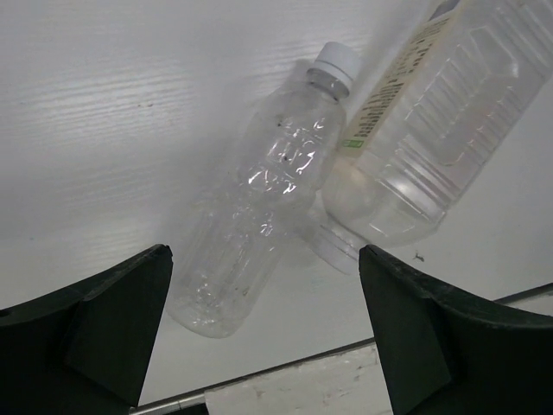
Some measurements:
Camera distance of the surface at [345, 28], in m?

0.251 meters.

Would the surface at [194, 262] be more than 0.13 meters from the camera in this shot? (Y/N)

Y.

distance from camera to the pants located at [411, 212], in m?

I'd need a view that shows the pants, and this one doesn't.

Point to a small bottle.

[259, 190]

